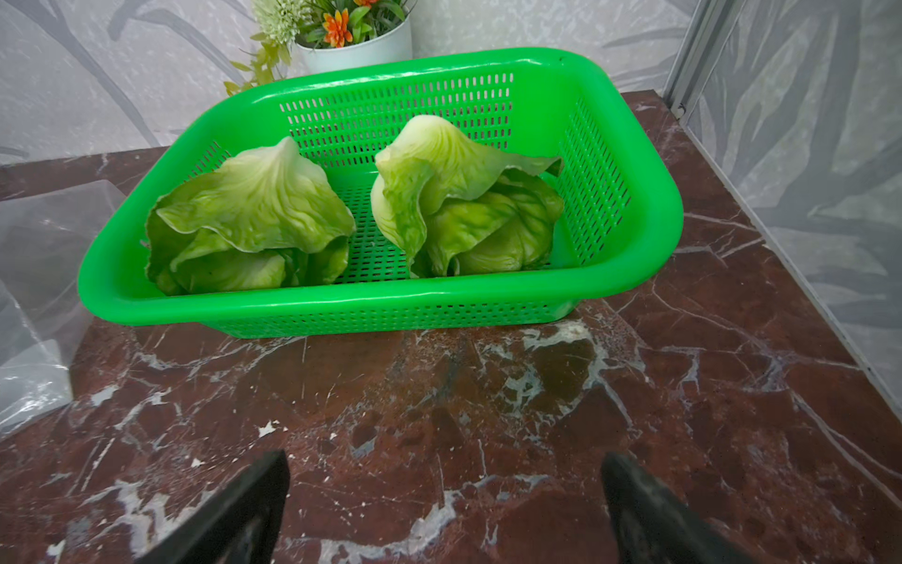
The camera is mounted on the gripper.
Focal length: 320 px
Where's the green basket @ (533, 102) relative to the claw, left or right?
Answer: Pretty sure it's right.
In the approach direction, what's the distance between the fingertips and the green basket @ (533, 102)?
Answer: Roughly 296 millimetres.
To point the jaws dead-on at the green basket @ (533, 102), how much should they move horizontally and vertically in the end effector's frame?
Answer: Shift 90 millimetres to the right and 98 millimetres up.
